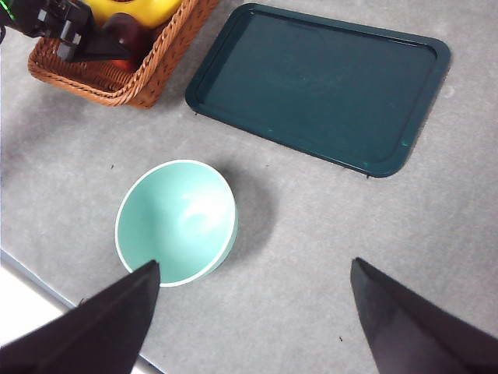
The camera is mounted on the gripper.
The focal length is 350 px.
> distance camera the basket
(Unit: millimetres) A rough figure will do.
389 millimetres
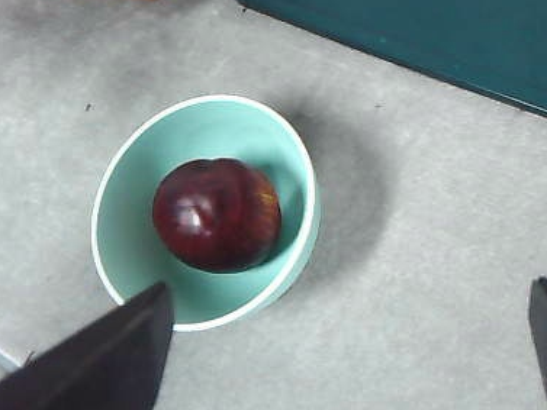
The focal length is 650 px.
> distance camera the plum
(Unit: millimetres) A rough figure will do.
317 millimetres
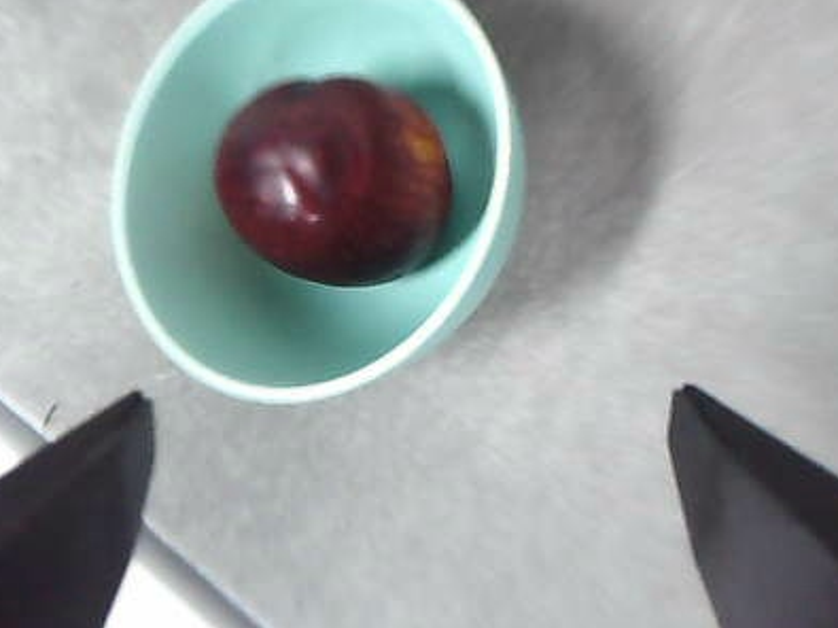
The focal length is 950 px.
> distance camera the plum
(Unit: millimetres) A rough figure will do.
242 millimetres
